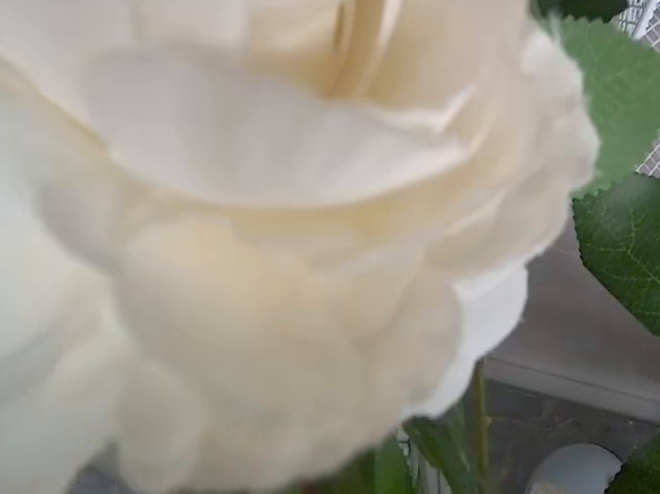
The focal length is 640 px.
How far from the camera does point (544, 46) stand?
5.5 cm

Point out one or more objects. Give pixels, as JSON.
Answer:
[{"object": "cream bloom", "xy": [196, 135]}]

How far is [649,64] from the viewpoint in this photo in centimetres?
8.6

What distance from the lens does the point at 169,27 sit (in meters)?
0.055

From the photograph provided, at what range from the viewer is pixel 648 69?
0.086 meters

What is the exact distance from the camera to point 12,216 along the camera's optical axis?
0.062 metres

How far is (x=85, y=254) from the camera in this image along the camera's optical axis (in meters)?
0.059

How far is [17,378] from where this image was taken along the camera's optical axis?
65 mm

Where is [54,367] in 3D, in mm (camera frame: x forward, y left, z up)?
(65, 23, -10)

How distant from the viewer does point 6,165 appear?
0.060m
